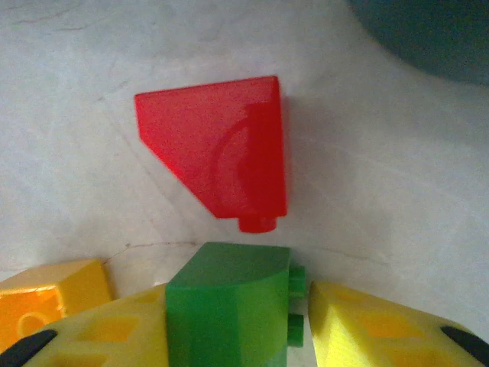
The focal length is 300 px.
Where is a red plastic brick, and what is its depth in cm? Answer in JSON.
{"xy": [222, 157], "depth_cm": 6.2}
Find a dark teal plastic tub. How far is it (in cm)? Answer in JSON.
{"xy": [428, 30], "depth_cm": 7.8}
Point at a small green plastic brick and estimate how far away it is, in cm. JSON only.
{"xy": [229, 295], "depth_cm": 7.0}
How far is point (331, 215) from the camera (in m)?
0.091
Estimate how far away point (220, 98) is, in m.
0.061
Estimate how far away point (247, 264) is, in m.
0.083
